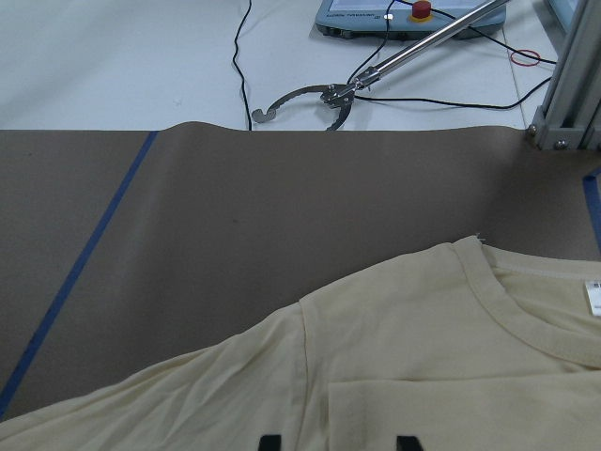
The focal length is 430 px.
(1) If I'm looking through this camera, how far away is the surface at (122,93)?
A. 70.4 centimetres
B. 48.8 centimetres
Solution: A
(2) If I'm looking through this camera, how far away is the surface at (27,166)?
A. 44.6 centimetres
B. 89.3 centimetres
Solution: A
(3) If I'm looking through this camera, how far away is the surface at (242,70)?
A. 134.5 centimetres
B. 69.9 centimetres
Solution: B
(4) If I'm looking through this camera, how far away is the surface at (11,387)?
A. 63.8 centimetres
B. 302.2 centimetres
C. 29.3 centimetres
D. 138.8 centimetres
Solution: C
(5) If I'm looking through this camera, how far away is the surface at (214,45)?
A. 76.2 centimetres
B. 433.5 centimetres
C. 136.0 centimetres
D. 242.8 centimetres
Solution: A
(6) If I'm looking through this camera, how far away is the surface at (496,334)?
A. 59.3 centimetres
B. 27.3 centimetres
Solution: B
